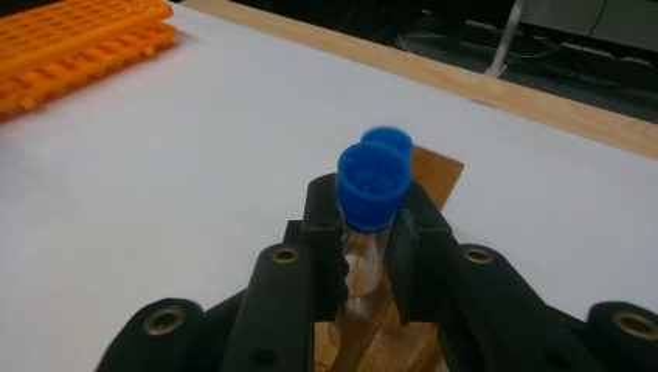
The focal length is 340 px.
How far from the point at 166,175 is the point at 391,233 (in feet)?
0.78

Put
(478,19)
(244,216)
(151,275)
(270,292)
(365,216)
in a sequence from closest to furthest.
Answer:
(270,292) < (365,216) < (151,275) < (244,216) < (478,19)

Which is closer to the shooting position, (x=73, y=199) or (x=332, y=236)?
(x=332, y=236)

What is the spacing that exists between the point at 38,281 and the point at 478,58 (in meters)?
1.88

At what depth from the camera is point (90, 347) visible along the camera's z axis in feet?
0.60

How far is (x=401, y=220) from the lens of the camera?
0.273 feet

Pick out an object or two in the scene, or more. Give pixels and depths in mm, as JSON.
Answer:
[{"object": "upright blue-capped tube", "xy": [374, 179], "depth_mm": 86}]

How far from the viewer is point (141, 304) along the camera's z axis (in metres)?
0.20

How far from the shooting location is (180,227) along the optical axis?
23.8 centimetres

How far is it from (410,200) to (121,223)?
0.23m

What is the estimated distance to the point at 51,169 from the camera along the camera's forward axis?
27.9cm

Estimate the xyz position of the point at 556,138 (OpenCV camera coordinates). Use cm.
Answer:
(20.3, -4.2, 29.9)

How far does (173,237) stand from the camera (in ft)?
0.76

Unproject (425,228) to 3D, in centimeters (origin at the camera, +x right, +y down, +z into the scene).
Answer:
(2.2, 1.0, 7.6)

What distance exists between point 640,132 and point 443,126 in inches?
8.04

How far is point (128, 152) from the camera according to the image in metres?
0.29

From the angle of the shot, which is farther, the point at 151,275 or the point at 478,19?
the point at 478,19

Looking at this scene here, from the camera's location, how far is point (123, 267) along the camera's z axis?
216mm
